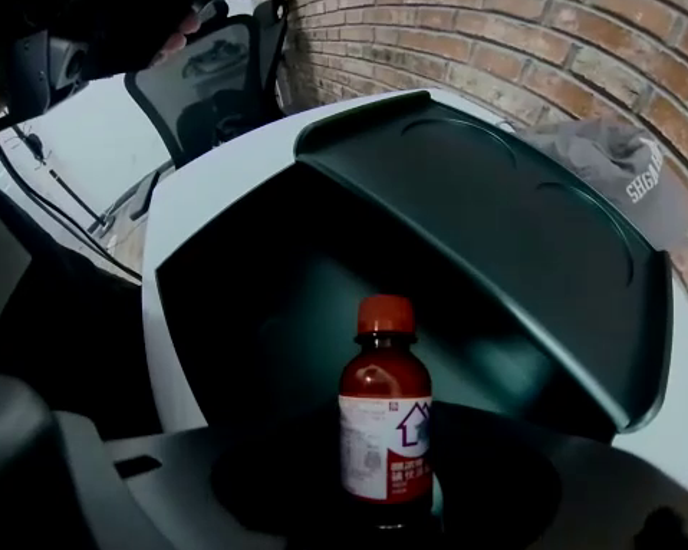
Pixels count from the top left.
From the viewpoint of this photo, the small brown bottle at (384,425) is 0.071m away.
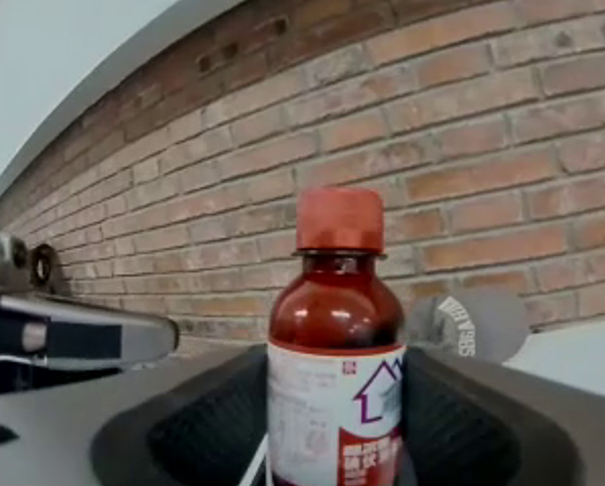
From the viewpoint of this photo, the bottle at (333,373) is 0.084m away.
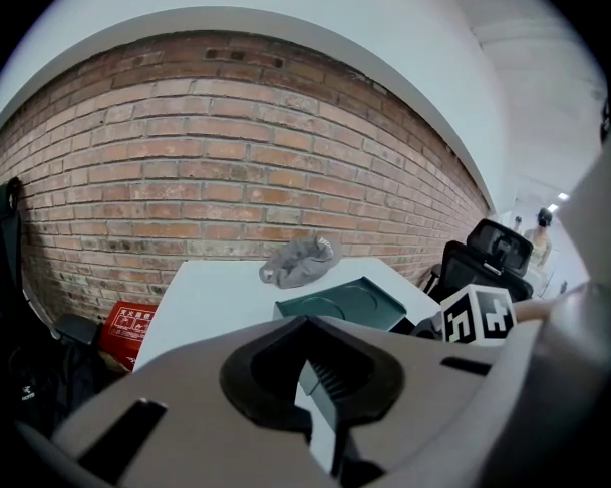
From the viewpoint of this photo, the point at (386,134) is 0.467m away.
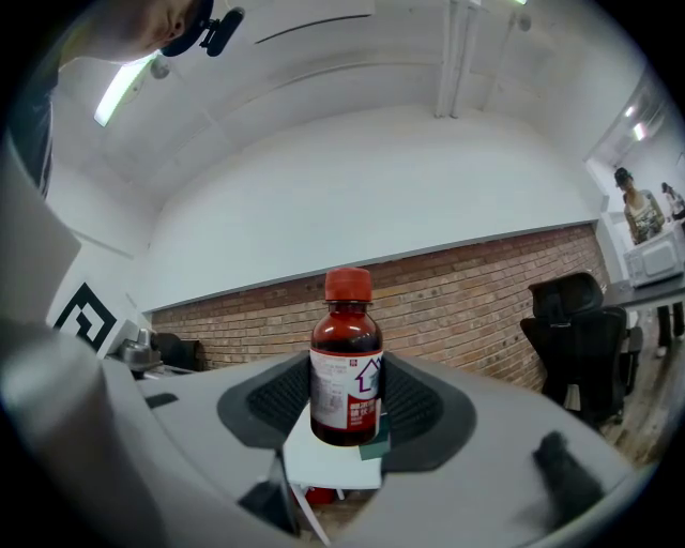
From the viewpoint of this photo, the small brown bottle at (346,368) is 0.090m away.
